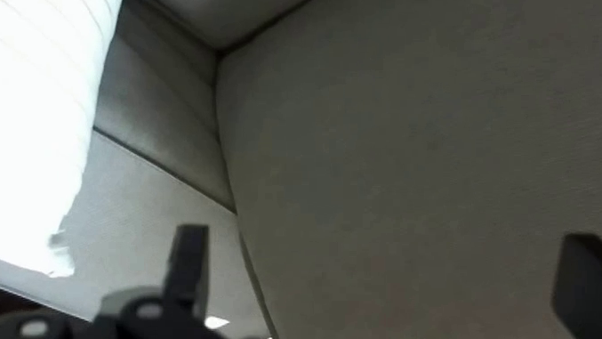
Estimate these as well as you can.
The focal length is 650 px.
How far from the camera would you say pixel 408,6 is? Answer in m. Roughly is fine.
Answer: ~0.43m
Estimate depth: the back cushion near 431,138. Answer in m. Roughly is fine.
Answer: ~0.40m
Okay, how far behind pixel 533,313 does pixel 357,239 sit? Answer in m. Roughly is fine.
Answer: ~0.06m
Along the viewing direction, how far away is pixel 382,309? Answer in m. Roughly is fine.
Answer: ~0.39m
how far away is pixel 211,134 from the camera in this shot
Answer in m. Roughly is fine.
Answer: ~0.52m
